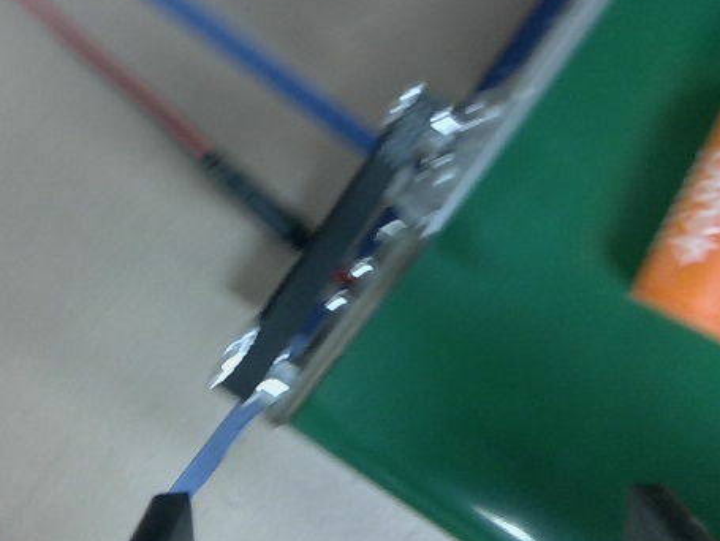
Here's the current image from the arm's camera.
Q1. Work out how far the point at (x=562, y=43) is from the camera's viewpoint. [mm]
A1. 221 mm

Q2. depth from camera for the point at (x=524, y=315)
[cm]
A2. 23.2 cm

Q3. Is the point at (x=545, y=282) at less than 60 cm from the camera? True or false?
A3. true

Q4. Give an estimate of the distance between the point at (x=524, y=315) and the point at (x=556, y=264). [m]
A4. 0.019 m

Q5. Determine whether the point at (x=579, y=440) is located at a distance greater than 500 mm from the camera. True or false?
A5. false

